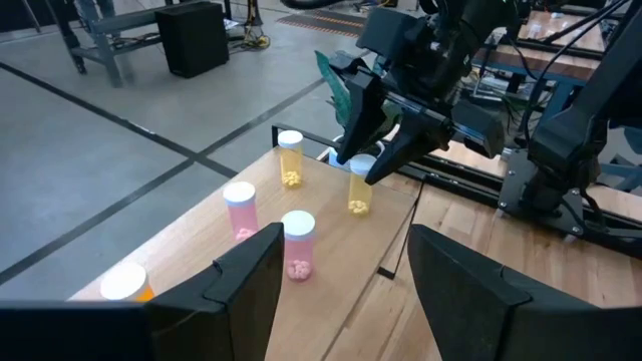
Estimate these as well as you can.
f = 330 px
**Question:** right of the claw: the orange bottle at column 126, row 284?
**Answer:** No.

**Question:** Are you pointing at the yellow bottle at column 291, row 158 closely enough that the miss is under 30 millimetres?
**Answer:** No.

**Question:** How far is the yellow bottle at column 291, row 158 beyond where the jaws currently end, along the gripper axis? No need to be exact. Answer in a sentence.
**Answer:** It's 254 millimetres.

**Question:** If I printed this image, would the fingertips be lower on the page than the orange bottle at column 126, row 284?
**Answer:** No.

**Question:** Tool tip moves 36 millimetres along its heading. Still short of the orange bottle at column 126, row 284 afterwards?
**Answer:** Yes.

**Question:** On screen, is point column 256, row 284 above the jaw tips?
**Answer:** No.

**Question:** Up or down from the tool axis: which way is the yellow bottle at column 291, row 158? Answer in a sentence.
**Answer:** It's down.

